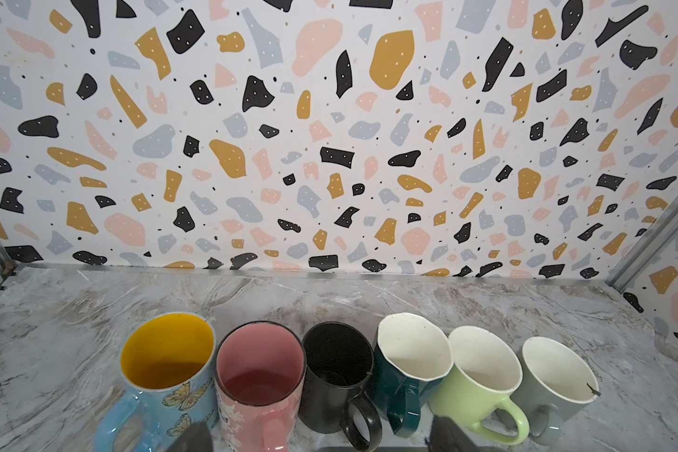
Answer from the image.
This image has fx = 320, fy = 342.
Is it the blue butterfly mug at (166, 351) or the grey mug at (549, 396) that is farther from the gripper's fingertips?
The grey mug
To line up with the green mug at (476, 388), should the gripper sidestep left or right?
Right
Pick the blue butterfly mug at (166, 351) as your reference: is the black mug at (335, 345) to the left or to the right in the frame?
Right
